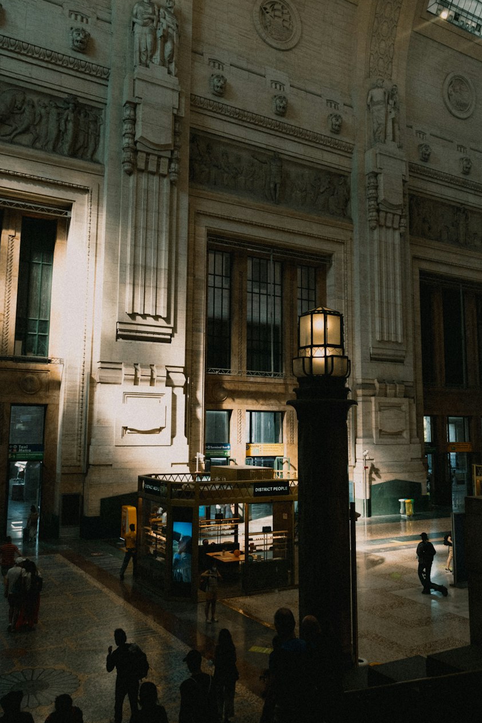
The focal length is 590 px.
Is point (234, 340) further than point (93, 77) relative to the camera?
Yes

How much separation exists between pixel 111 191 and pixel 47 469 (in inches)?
342

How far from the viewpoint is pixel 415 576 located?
1272 cm

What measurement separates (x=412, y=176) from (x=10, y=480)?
20081mm

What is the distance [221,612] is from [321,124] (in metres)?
18.9

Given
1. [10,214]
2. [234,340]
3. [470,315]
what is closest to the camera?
[10,214]

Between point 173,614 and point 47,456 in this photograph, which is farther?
point 47,456

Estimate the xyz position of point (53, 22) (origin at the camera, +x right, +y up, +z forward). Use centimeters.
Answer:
(-567, 1025, 1748)

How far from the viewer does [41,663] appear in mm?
7665

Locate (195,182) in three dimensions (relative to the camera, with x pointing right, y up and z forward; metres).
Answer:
(-1.56, 6.15, 20.08)

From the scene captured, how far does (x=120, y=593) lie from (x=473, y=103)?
2699 centimetres

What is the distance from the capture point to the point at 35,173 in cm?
1710

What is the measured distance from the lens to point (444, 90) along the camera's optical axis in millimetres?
26873

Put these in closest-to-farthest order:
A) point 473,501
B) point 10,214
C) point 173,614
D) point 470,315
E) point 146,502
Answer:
point 473,501
point 173,614
point 146,502
point 10,214
point 470,315

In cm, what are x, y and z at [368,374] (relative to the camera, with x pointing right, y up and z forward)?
(493, -49, 2302)

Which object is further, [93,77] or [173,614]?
[93,77]

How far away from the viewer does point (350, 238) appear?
23.6m

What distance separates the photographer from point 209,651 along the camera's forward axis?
822cm

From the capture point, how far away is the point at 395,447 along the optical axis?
23357 millimetres

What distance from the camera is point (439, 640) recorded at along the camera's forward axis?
8985mm

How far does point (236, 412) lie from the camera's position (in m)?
22.0

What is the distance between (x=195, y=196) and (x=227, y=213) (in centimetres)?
129

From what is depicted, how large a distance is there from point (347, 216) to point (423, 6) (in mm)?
10291
